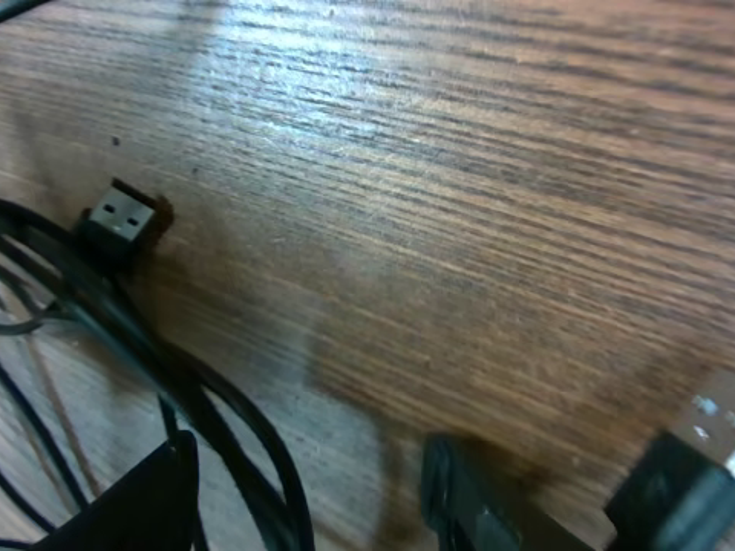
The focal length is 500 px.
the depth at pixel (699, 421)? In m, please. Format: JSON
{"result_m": 0.082}
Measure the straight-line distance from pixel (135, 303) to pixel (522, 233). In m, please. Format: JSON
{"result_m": 0.099}
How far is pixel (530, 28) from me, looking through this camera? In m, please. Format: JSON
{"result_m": 0.082}
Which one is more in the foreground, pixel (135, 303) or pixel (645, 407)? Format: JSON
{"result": "pixel (645, 407)"}
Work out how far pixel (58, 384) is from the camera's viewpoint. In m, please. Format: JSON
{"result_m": 0.149}
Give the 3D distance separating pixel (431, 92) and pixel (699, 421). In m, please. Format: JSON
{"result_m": 0.068}
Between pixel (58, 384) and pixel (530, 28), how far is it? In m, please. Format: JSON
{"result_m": 0.160}
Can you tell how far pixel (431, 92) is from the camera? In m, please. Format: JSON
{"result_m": 0.089}
